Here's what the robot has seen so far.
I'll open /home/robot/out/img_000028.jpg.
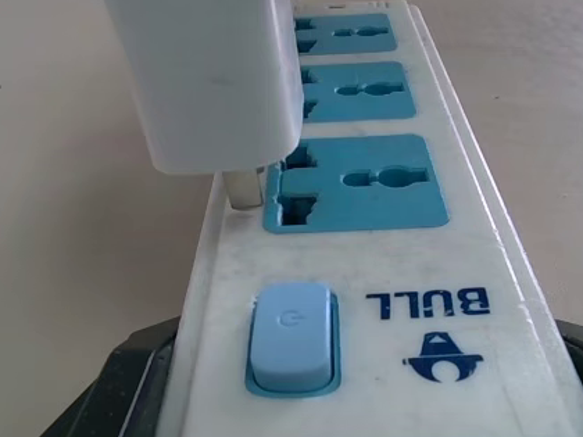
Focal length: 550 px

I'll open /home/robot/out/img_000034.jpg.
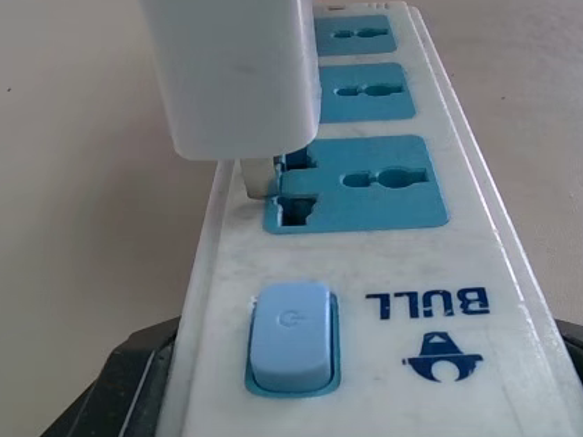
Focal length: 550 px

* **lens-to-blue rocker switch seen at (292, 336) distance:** 0.074 m
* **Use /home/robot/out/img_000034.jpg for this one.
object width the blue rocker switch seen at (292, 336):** 0.011 m
